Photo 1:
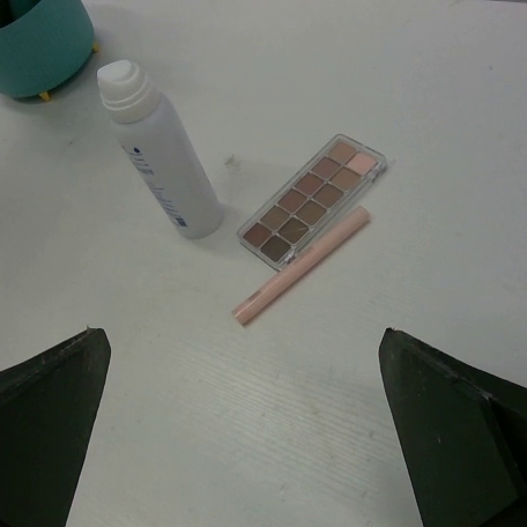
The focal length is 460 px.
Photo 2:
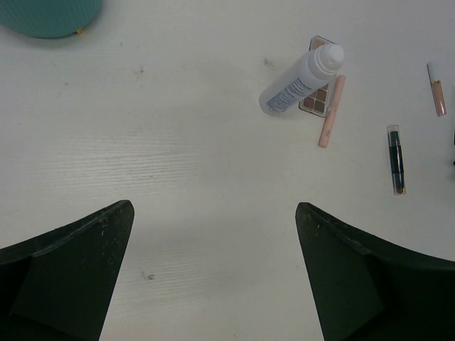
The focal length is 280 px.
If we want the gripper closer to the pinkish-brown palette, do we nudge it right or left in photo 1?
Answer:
right
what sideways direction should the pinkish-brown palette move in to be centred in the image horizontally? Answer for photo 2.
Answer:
left
